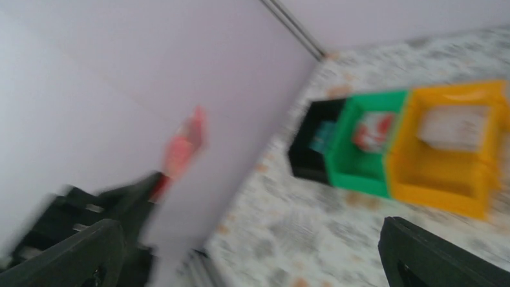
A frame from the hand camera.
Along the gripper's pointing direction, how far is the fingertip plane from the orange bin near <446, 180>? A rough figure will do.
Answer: 11 in
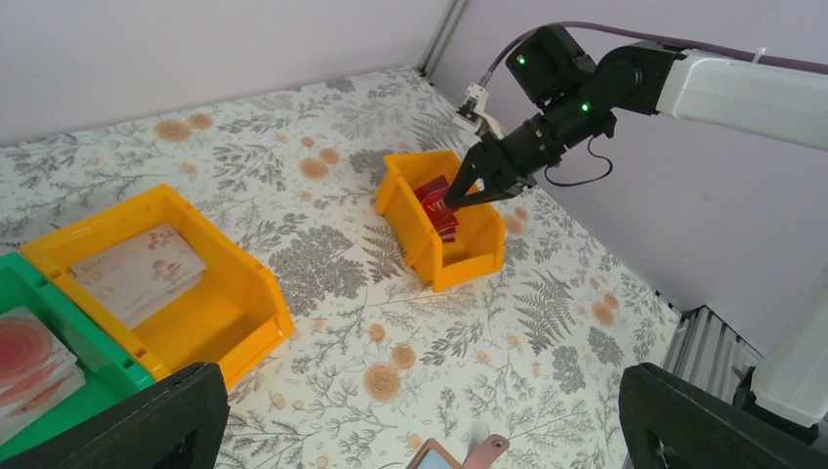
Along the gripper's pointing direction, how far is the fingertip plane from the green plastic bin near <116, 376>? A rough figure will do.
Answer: 6 in
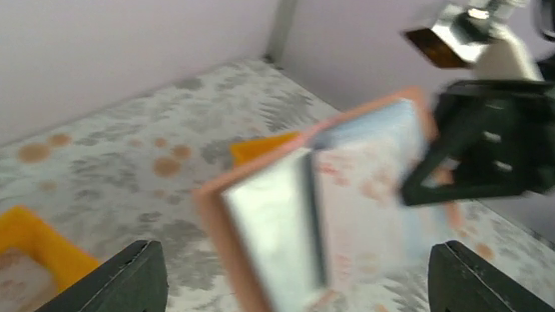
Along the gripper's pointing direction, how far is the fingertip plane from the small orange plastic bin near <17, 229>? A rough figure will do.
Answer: 10 in
